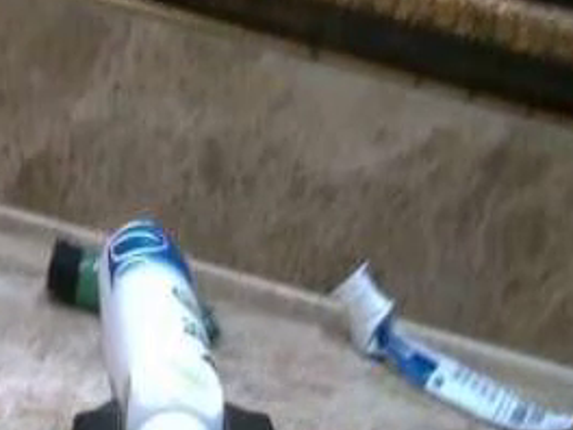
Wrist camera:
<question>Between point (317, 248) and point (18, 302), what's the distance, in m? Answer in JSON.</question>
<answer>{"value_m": 0.220}</answer>
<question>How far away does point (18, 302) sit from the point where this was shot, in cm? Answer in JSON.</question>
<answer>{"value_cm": 37.1}</answer>
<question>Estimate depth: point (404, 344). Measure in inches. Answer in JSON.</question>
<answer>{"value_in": 18.4}</answer>
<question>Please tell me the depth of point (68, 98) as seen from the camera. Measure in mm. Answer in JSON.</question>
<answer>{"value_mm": 481}</answer>
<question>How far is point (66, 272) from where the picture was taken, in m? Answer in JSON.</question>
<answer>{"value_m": 0.377}</answer>
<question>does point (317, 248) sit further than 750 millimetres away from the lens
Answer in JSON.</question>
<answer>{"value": false}</answer>
